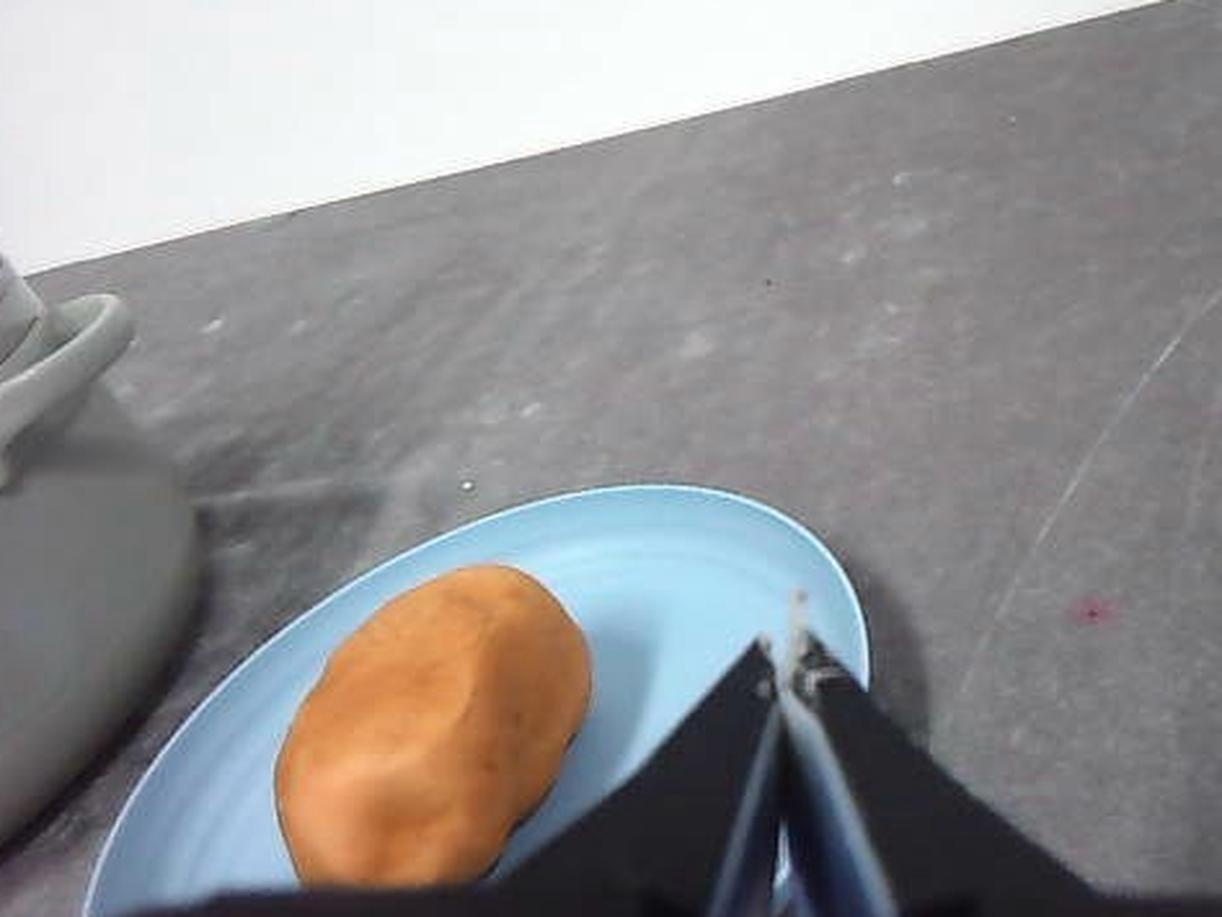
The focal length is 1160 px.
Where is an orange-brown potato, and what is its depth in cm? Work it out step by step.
Position in the image: (432, 734)
Opposite edges: (324, 672), (538, 803)
Size in the image = sqrt((538 - 324)^2 + (803 - 672)^2) = 251 px
Actual size: about 5.8 cm
Distance = focal length * actual size / size in the image = 1160 * 5.8 / 251 = 26.8 cm
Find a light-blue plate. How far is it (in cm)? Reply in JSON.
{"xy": [673, 574], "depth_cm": 35.4}
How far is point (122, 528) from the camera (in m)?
0.360
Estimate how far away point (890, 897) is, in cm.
7.8
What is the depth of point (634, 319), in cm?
53.4
